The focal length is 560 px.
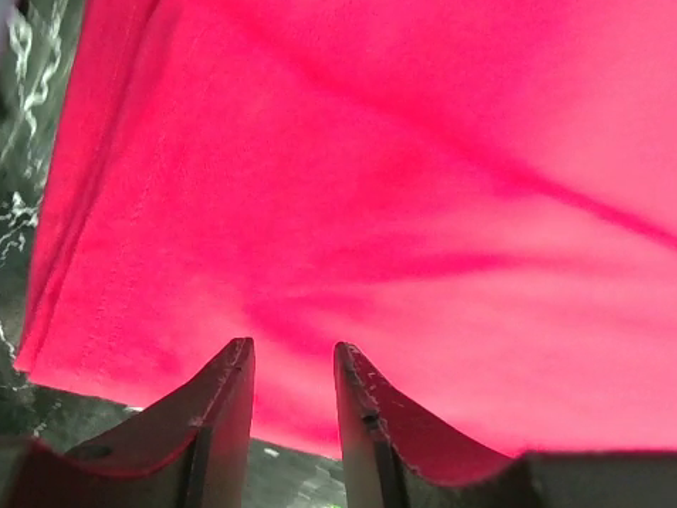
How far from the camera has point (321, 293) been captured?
0.18 meters

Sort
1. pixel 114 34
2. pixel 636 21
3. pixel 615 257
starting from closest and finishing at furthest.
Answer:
1. pixel 114 34
2. pixel 636 21
3. pixel 615 257

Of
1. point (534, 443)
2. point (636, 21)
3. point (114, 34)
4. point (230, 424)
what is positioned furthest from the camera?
point (534, 443)

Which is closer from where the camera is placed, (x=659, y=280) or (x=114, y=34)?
(x=114, y=34)

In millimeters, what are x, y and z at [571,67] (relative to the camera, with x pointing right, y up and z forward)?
(69, 55, 172)

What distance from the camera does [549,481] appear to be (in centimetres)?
3.3

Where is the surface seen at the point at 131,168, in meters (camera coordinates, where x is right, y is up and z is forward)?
(-0.061, 0.025, 0.160)

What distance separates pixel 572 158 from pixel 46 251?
0.546 ft

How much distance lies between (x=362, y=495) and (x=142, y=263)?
112 mm

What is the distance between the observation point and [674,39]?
174 mm

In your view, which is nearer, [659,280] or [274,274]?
[274,274]

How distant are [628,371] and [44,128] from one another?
0.22 metres

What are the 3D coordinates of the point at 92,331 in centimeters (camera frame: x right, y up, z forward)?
(-7.7, -2.4, 16.8)

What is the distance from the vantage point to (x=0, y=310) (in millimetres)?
173

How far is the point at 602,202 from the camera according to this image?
0.616 ft

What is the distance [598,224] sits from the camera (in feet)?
0.62

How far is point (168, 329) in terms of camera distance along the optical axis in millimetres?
175

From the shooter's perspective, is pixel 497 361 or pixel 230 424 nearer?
pixel 230 424

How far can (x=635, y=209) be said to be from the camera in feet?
0.62

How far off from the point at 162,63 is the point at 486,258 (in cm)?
11.6

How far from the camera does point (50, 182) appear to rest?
15.7cm

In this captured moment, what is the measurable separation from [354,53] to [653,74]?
0.09 m

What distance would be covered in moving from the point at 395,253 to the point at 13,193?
120mm
